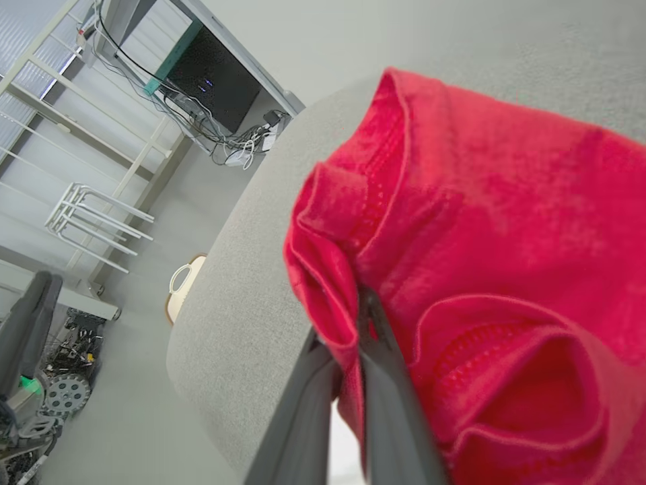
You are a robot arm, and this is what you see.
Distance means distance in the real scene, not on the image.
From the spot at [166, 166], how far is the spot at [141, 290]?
about 101 cm
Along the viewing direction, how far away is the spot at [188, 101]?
about 180 cm
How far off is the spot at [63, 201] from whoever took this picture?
about 197 cm
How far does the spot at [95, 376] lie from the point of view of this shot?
about 188 cm
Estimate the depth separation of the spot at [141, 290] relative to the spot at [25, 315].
about 177 cm
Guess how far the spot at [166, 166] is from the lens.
about 255 cm
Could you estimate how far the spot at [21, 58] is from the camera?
about 205 cm
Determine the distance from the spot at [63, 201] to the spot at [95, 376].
about 101 cm
